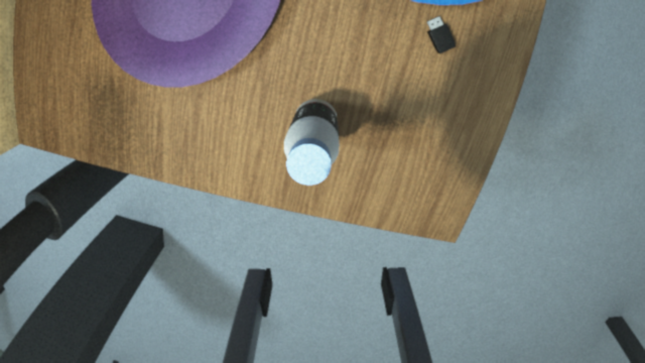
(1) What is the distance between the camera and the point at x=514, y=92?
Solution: Approximately 0.298 meters.
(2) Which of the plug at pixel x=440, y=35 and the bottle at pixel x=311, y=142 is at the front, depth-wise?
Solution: The bottle.
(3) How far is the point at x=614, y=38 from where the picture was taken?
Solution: Approximately 0.884 meters.
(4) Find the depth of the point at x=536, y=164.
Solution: Approximately 1.160 meters.
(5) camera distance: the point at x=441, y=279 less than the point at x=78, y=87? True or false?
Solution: False.
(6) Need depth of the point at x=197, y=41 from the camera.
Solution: Approximately 0.280 meters.
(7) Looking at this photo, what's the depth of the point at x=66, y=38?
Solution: Approximately 0.274 meters.
